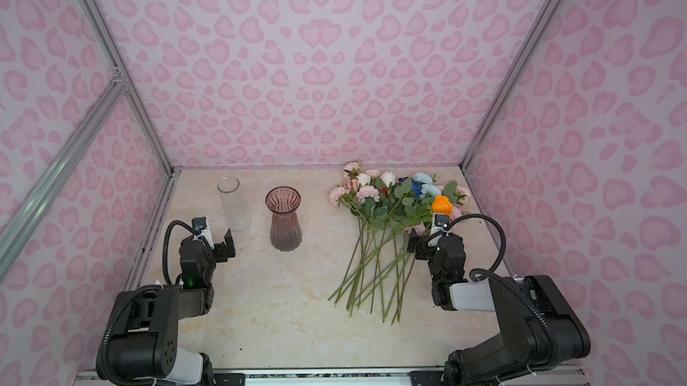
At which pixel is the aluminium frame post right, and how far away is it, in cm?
(491, 118), 106.6 cm
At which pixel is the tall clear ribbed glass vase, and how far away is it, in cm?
(228, 184), 92.1 cm
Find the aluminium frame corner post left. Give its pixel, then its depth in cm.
(93, 14), 80.7 cm
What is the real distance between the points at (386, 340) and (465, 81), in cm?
82.4
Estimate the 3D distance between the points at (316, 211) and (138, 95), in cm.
70.5
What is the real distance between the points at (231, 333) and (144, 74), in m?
0.817
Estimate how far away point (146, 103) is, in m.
1.049
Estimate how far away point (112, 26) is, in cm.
86.3
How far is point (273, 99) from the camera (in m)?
1.044
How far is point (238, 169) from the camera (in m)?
1.238
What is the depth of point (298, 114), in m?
1.095
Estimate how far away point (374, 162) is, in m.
1.259
